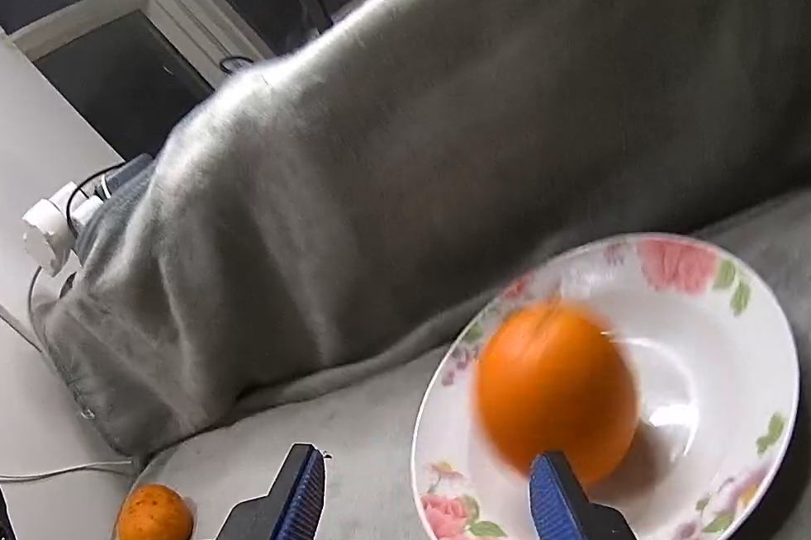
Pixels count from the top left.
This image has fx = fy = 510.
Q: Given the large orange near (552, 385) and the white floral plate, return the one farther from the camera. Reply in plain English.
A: Looks like the white floral plate.
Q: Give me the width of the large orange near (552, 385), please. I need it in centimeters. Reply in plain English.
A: I'd say 5.6 cm.
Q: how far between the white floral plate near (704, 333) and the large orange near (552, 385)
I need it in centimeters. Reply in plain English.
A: Close to 9.1 cm.
